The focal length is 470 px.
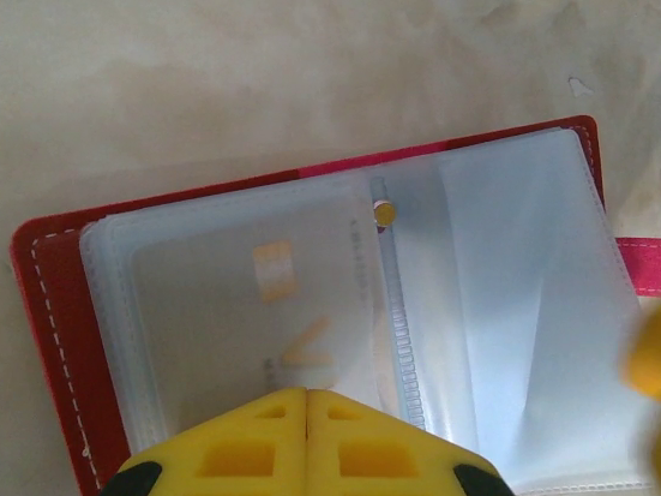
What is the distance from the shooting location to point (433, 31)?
133mm

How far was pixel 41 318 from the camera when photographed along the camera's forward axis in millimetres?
78

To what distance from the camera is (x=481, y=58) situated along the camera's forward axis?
0.145 meters

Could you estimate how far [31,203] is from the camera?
0.258ft

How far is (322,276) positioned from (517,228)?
6.3 centimetres

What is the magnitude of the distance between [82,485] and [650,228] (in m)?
0.231

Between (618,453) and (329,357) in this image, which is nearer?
(329,357)

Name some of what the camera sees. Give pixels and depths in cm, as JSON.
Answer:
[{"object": "silver-grey credit card", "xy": [245, 310], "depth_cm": 9.0}]

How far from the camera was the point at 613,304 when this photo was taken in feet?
0.447

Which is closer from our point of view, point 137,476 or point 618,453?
point 137,476

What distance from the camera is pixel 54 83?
0.080 meters

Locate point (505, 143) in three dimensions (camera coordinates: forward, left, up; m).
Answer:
(0.131, -0.048, 0.028)

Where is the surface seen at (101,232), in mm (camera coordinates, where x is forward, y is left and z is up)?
(77, 38, 3)

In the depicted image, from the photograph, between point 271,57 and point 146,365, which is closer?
point 146,365

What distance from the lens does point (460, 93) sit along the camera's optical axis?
140mm

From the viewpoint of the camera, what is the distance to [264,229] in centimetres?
9.1

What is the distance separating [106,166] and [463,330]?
0.308 ft

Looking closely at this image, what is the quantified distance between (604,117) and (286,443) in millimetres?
181
